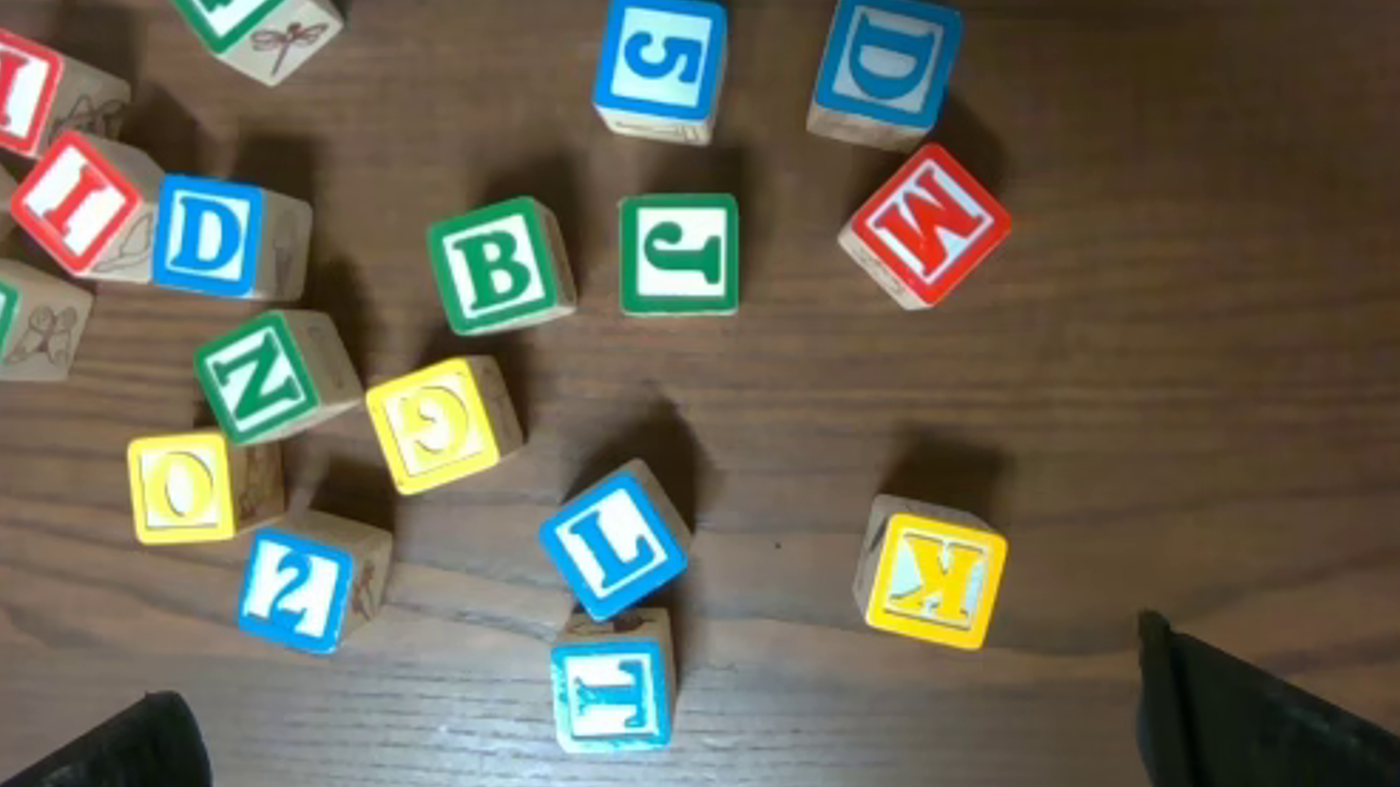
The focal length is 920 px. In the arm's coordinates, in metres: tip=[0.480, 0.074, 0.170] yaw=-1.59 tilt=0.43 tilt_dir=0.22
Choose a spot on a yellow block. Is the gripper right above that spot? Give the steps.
Yellow block: pixel (941, 555)
Going straight down, the gripper lands at: (703, 517)
Offset right in the image ≈ 0.061 m
Offset up in the image ≈ -0.004 m
Image right, in the arm's axes = (cos(yaw), sin(yaw)) = (cos(-1.59), sin(-1.59)) = (-0.019, -1.000)
Image up, in the arm's axes = (-sin(yaw), cos(yaw)) = (1.000, -0.019)
Move = offset right × image right + offset up × image up = 0.061 × (-0.019, -1.000) + (-0.004) × (1.000, -0.019) = (-0.005, -0.061) m
Target = tip + move = (0.480, 0.074) + (-0.005, -0.061) = (0.475, 0.013) m
Distance to move = √((-0.005)² + (-0.061)²) = 0.061 m
Lined up (within 0.02 m)? 0.061 ≥ 0.02, so no
